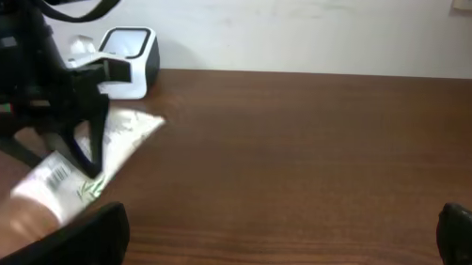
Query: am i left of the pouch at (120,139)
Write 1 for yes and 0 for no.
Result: 0
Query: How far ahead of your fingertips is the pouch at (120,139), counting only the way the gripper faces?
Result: 23.8 cm
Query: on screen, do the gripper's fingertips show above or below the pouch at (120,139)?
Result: below
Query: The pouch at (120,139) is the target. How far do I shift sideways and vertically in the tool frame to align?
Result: left by 18.8 cm; down by 11.2 cm
